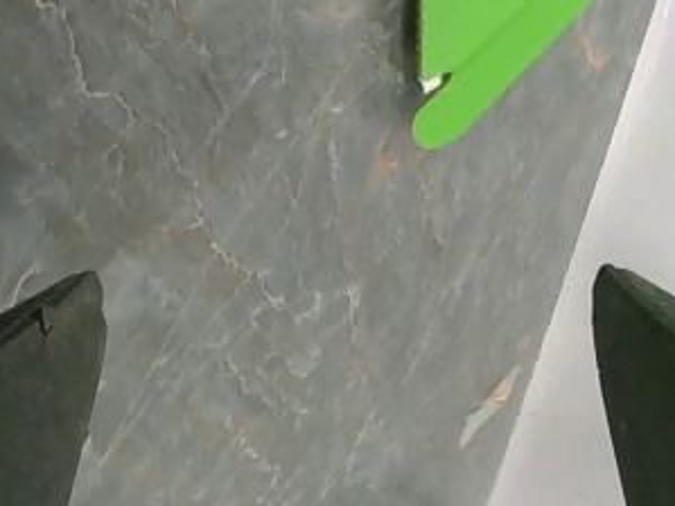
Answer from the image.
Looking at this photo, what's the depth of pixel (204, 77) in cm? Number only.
18.1

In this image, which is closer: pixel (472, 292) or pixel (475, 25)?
pixel (475, 25)

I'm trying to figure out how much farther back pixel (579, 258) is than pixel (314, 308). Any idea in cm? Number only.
38.0

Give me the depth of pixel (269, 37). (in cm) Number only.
19.3

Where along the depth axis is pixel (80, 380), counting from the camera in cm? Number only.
14.0

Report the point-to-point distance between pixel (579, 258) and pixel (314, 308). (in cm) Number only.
42.6

